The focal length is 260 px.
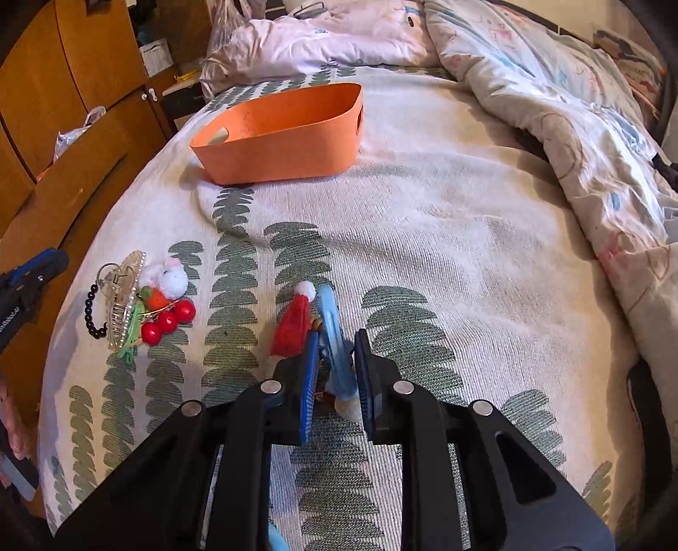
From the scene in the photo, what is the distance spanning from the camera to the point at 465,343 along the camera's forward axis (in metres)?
0.144

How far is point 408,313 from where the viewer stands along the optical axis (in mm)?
166

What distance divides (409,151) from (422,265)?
0.157 meters

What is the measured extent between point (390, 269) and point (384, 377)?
0.115 m

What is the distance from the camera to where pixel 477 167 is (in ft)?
0.811

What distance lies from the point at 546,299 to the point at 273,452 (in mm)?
226

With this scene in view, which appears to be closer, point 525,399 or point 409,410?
point 409,410

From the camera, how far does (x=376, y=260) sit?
0.629 feet

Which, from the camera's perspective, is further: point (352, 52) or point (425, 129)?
point (352, 52)

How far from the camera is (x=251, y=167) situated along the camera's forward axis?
0.837 feet

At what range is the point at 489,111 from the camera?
35.6cm

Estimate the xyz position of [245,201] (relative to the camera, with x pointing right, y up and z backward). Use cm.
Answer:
(-9.3, 7.4, -25.7)

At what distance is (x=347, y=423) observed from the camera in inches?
5.08

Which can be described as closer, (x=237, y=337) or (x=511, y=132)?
(x=237, y=337)

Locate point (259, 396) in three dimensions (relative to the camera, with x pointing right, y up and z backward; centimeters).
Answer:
(-2.2, -3.6, -6.8)

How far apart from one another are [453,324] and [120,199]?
0.511 m

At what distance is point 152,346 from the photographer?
0.179m
